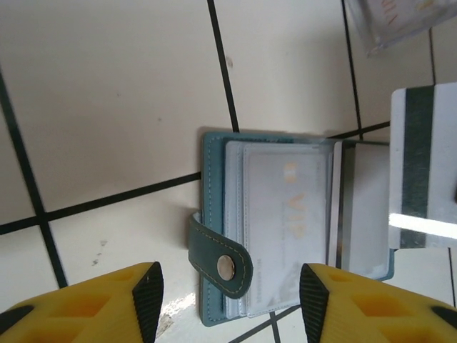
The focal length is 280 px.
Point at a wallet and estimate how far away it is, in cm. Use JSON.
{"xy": [290, 200], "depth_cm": 16.4}
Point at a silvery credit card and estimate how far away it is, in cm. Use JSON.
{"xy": [286, 178], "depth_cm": 16.3}
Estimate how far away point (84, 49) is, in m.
0.12
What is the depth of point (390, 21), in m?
0.19
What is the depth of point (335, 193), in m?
0.18
